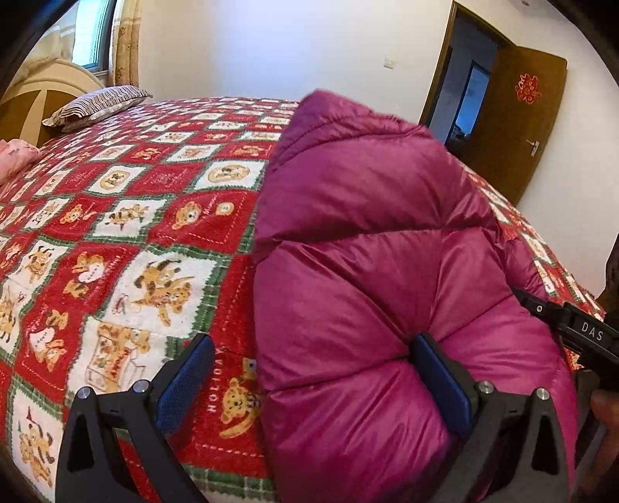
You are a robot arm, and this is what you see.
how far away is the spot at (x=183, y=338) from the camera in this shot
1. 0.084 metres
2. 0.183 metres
1.
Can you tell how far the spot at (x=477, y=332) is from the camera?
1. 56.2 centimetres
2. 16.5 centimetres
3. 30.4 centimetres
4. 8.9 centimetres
4.
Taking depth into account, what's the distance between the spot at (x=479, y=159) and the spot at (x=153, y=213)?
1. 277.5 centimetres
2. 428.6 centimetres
1.
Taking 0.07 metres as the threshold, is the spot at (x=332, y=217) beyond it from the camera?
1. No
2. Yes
2.
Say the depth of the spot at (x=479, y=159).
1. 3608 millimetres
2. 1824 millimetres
2.
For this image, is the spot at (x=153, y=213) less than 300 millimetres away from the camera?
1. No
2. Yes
2.
